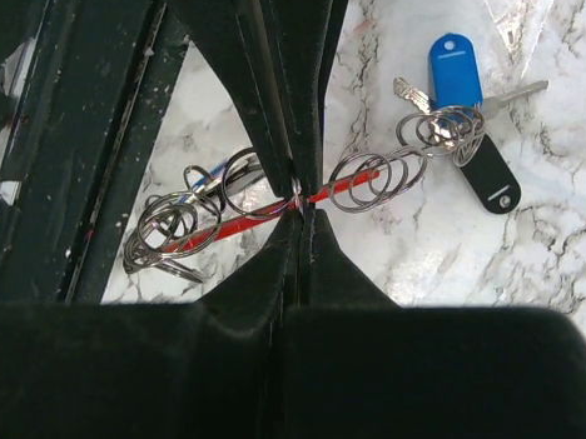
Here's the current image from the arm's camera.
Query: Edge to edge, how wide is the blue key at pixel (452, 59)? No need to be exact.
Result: 2 cm
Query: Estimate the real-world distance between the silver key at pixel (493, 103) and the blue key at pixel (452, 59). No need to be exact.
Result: 3 cm
